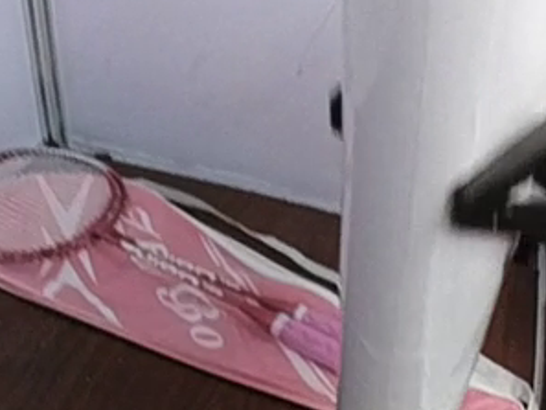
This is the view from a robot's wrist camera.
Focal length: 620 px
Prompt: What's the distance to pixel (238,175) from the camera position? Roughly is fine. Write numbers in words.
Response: thirty-four inches

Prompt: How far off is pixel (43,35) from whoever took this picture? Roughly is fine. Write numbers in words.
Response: thirty-three inches

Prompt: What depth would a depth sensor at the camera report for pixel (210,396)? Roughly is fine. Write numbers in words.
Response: twenty-one inches

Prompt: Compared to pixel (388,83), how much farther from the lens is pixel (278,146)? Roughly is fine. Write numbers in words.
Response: twenty-seven inches

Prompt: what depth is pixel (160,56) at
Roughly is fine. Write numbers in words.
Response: thirty-three inches

